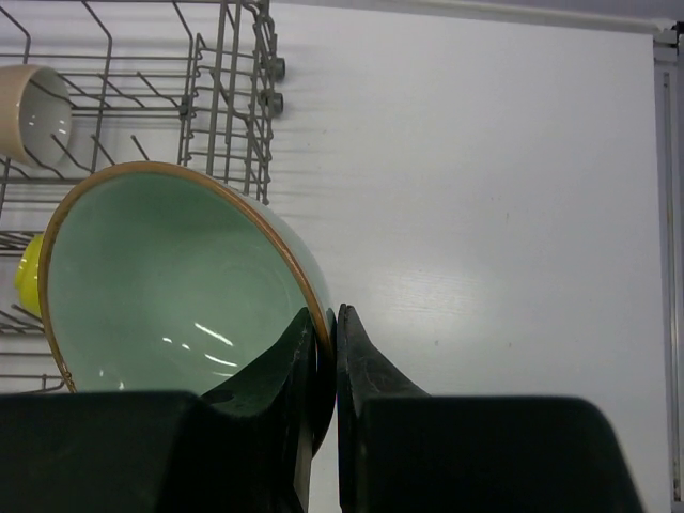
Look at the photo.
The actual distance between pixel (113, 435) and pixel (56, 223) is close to 5.8 inches.
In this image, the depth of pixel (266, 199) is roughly 21.3 inches.
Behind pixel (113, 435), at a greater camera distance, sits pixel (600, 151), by 21.0 inches.
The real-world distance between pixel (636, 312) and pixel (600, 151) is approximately 8.6 inches.
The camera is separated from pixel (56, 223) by 5.8 inches.
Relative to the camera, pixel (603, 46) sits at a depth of 23.3 inches.
